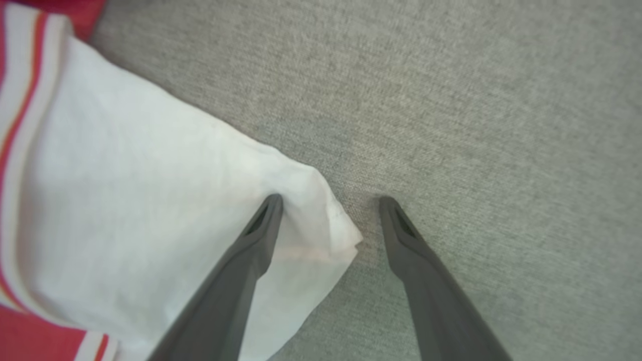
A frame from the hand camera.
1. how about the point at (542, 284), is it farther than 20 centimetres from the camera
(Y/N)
N
